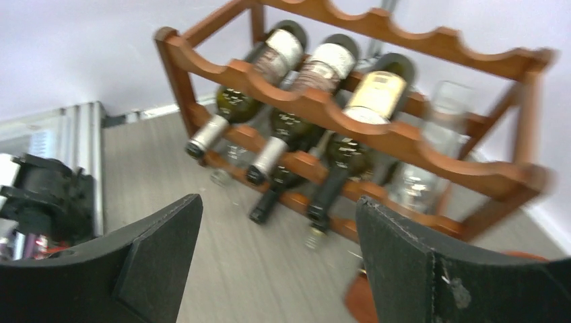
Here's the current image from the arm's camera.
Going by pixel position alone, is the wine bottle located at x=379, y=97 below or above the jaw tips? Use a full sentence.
In the 2D image, the wine bottle located at x=379, y=97 is above the jaw tips.

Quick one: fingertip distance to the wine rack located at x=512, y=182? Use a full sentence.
The gap between the jaw tips and the wine rack is about 22.2 cm.

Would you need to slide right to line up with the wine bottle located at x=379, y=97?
yes

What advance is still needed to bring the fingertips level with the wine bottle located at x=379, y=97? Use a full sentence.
In the gripper's forward direction, the gap from the tips to the wine bottle located at x=379, y=97 measures 24.4 cm.

